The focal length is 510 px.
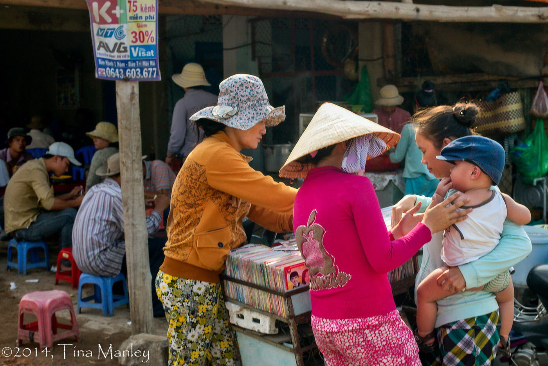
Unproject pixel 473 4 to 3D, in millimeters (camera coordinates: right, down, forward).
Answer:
(2824, -2532, 7184)

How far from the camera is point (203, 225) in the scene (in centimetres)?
254

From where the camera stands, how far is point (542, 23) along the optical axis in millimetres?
6605

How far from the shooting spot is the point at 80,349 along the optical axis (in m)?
4.24

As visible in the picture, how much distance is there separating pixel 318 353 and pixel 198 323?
643 millimetres

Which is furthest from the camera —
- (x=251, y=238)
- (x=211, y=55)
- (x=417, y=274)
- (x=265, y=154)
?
(x=211, y=55)

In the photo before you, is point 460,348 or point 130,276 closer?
point 460,348

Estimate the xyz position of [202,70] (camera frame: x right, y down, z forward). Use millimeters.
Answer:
(-998, -1577, 7109)

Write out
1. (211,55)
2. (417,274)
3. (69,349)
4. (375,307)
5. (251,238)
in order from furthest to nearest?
(211,55) > (69,349) > (251,238) > (417,274) > (375,307)

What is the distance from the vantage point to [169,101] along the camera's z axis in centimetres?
1009

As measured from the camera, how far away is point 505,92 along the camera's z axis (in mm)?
6543

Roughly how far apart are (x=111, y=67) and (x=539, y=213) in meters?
5.55

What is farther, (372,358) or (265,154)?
(265,154)

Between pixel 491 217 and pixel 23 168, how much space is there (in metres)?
5.87

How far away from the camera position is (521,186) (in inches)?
263

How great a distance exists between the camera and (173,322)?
2.63 meters

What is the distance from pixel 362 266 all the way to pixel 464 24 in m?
6.29

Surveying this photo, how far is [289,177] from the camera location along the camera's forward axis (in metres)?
2.25

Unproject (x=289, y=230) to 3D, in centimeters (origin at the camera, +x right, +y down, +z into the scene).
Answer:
(9, 28, 293)

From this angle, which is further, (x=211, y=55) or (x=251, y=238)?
(x=211, y=55)

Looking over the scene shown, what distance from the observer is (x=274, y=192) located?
97.1 inches

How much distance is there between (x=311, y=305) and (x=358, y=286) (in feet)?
1.87

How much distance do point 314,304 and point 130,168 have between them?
2.33m
